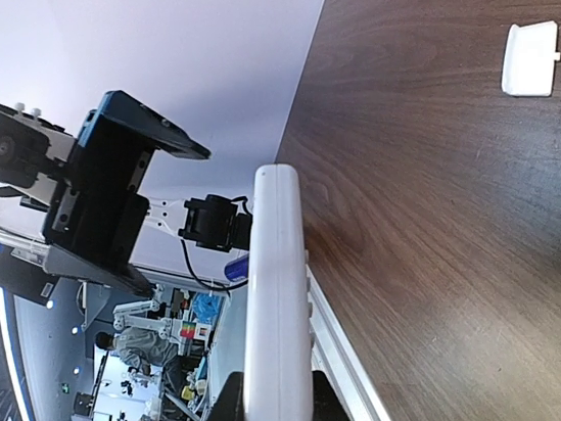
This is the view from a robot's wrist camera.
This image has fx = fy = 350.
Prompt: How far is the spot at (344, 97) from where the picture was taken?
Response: 17 inches

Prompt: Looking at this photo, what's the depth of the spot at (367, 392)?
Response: 10 inches

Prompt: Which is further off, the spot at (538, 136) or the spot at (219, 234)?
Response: the spot at (219, 234)

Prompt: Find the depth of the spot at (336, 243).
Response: 15 inches

